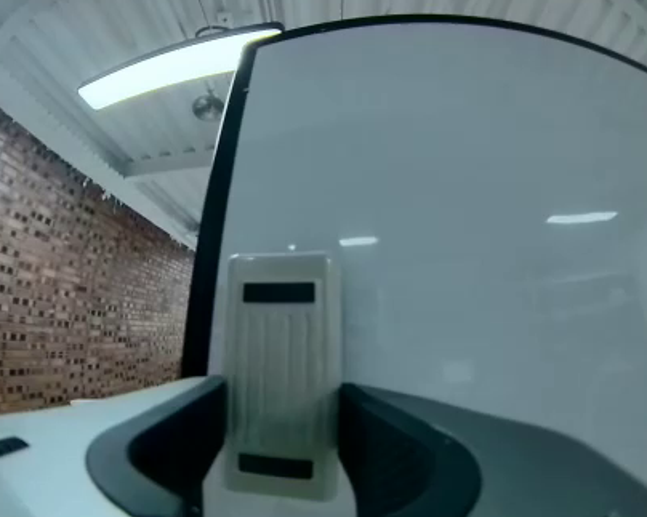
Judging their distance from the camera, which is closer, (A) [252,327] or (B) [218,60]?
(A) [252,327]

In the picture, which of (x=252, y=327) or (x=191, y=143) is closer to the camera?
(x=252, y=327)

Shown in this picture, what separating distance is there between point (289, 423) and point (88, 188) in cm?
248.4

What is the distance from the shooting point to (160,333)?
256.1 cm

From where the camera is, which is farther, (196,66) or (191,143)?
(191,143)

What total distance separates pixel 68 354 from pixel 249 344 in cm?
235.2

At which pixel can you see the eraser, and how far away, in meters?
(281, 378), 0.093 meters

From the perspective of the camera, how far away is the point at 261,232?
148mm

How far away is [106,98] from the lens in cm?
85.0

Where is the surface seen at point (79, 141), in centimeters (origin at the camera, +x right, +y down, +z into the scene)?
(-198.7, -99.1, 125.3)

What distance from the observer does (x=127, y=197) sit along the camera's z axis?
6.405 ft

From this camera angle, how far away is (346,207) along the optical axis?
0.151 metres

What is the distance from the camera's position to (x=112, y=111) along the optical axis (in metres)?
1.319

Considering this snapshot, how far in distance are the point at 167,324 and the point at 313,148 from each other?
11.143 feet

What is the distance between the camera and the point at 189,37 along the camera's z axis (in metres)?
0.970

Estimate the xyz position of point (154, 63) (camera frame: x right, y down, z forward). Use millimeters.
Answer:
(-756, -935, 761)

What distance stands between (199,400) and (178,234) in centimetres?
357.3

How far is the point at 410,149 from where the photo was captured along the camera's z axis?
0.532 feet
